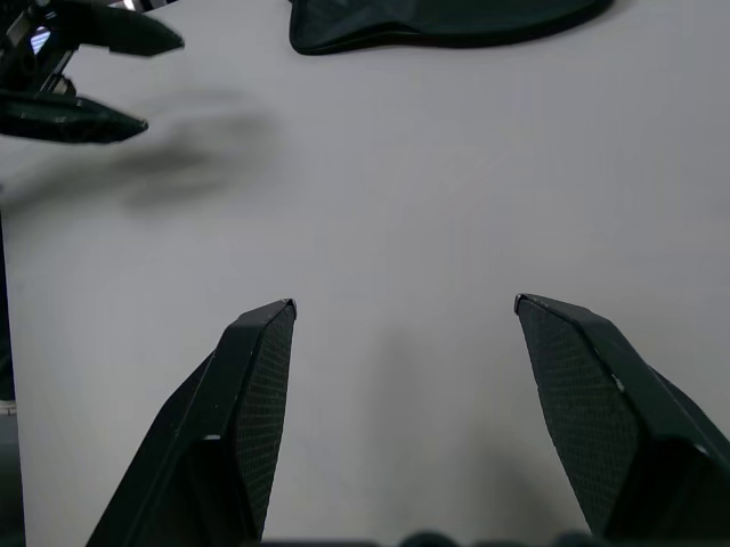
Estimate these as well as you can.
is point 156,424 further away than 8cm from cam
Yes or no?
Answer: no
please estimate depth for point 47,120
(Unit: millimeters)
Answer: Approximately 219mm.
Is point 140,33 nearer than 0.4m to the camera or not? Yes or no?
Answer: yes
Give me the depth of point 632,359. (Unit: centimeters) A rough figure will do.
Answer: Roughly 7cm from the viewpoint.
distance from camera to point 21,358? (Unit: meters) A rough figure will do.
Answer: I'd estimate 0.23m.
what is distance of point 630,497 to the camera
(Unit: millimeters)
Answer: It's roughly 63mm from the lens.
